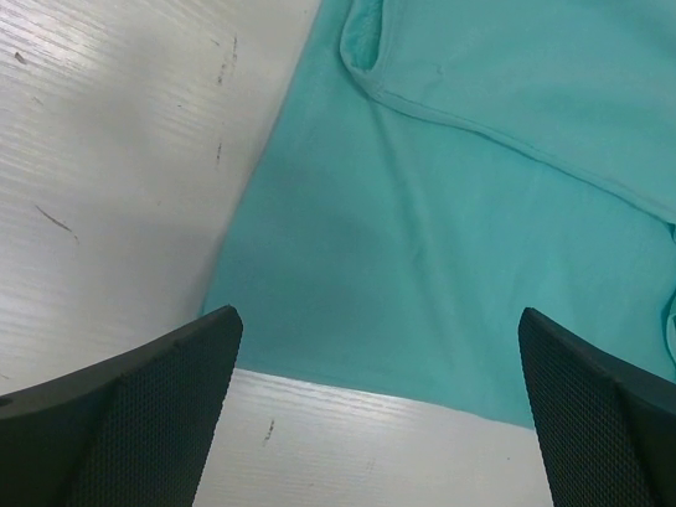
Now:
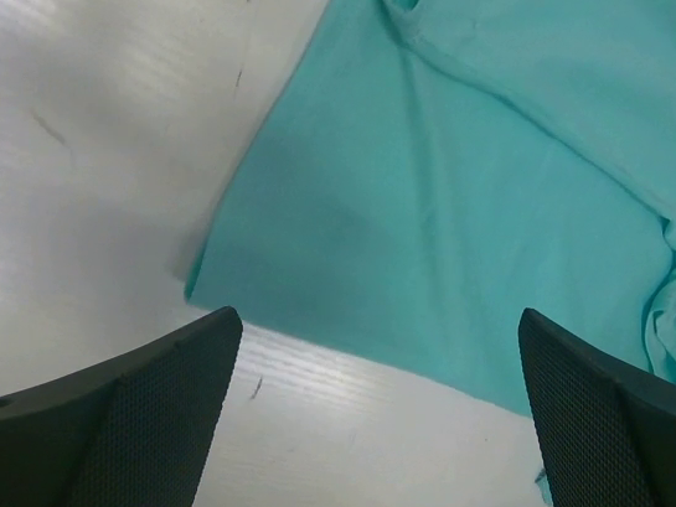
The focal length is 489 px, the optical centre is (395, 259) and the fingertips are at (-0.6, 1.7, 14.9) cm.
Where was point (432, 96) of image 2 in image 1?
[406, 141]
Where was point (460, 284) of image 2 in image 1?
[459, 312]
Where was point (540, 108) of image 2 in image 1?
[519, 136]
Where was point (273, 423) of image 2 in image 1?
[289, 461]
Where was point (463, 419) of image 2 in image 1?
[479, 441]
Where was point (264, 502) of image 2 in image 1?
out of view
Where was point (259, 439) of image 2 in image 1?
[277, 477]
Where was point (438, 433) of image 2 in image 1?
[455, 456]
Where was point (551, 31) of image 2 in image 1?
[520, 63]
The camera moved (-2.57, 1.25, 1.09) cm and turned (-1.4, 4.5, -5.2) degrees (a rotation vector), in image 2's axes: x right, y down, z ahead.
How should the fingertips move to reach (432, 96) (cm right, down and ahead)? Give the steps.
Match in image 1: (406, 141)
Lens distortion: small
Corrected for the turn = (406, 141) rotated by (1.4, -4.5, 5.2) degrees = (379, 128)
Parallax in x = 379 - 432 = -53 px
Pixels from centre = 379 - 395 = -16 px
Depth = (focal length · move right - pixels from centre · move ahead) / parallax = (489 · (-2.57) - (-16) · 1.09) / (-53) = (-1256.73 - (-17.44)) / (-53) = -1239.29 / (-53) = 23.4 cm
Right of the camera = (x - centre x) · depth / focal length = (432 - 395) · 23.4 / 489 = 1.8 cm
Down from the camera = (y - centre y) · depth / focal length = (96 - 259) · 23.4 / 489 = -7.8 cm
Offset = (right, down, depth) - fingertips = (1.8, -7.8, 23.4) - (-0.6, 1.7, 14.9) = (2.4, -9.5, 8.5) cm
Would closing now pinch that exact spot? no
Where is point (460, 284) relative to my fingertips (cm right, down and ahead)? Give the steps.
Match in image 1: (459, 312)
Lens distortion: small
Corrected for the turn = (459, 312) rotated by (1.4, -4.5, 5.2) degrees = (416, 303)
Parallax in x = 416 - 460 = -44 px
Pixels from centre = 416 - 395 = 21 px
Depth = (focal length · move right - pixels from centre · move ahead) / parallax = (489 · (-2.57) - 21 · 1.09) / (-44) = (-1256.73 - 22.89) / (-44) = -1279.62 / (-44) = 29.1 cm
Right of the camera = (x - centre x) · depth / focal length = (460 - 395) · 29.1 / 489 = 3.9 cm
Down from the camera = (y - centre y) · depth / focal length = (284 - 259) · 29.1 / 489 = 1.5 cm
Offset = (right, down, depth) - fingertips = (3.9, 1.5, 29.1) - (-0.6, 1.7, 14.9) = (4.5, -0.2, 14.2) cm
Would closing now pinch that exact spot? no
